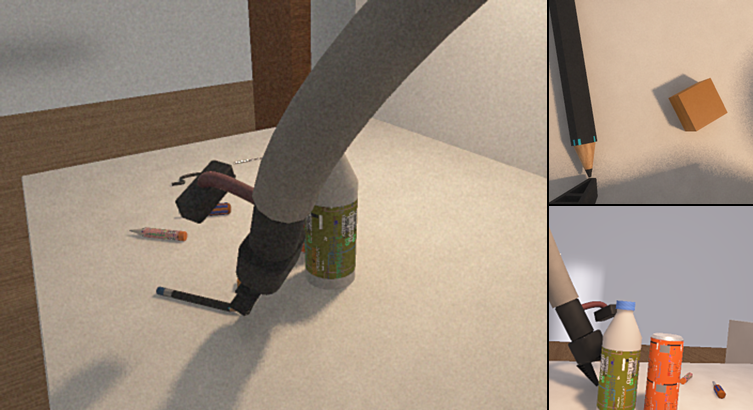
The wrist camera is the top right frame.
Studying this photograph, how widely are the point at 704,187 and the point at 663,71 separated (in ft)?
0.185

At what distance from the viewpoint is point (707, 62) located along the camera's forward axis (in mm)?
155

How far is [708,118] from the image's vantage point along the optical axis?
0.139m

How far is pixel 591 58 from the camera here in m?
0.141

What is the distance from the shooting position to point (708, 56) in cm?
15.6

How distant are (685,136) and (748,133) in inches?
1.32

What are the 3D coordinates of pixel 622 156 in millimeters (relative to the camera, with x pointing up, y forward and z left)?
(-23, 141, 12)

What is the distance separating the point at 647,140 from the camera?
14.4cm

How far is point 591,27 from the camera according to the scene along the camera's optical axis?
5.58 inches

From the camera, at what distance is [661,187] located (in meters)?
0.144

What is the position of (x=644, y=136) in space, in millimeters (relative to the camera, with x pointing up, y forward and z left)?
(-15, 144, 3)

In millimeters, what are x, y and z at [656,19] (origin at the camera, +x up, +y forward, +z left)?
(38, 150, -2)

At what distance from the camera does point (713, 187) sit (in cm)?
15.0

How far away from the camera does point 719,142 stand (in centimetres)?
15.3
